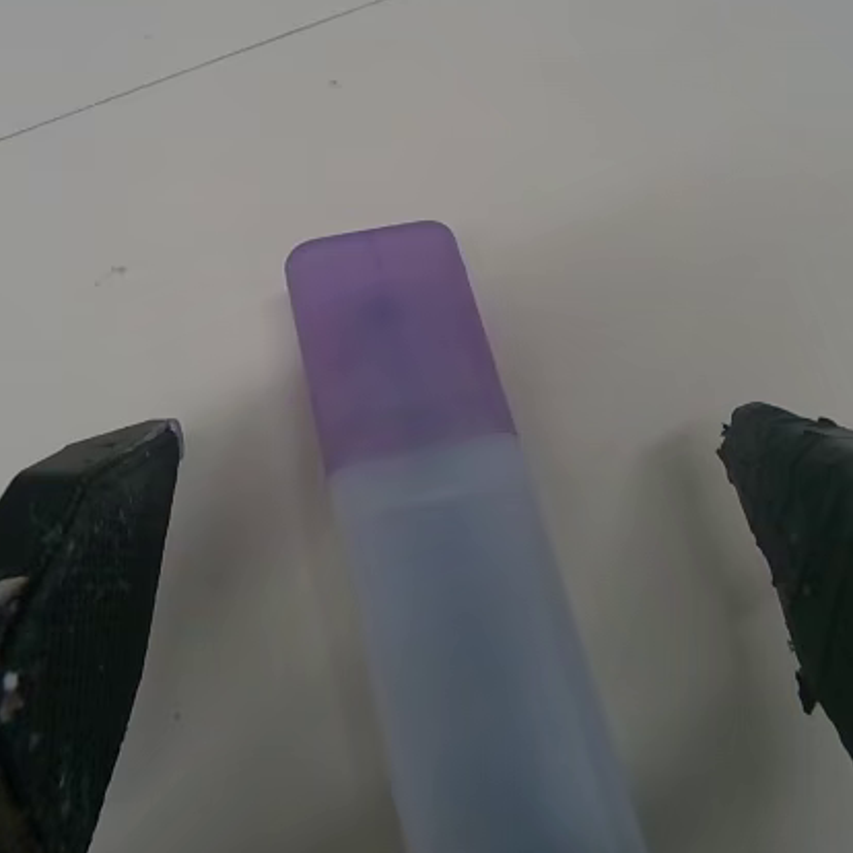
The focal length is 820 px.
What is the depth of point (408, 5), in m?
0.173
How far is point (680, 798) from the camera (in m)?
0.096
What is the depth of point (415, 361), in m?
0.110
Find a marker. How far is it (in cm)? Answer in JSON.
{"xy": [400, 369], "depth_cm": 11.0}
